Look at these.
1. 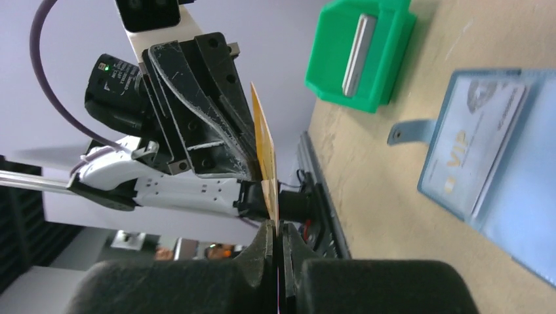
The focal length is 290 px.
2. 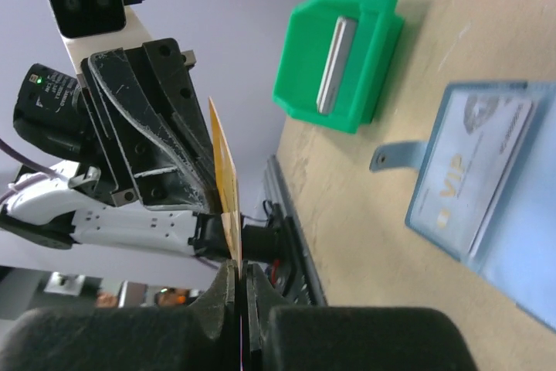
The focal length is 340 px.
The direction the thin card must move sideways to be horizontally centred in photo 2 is left.
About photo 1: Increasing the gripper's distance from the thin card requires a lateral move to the left.
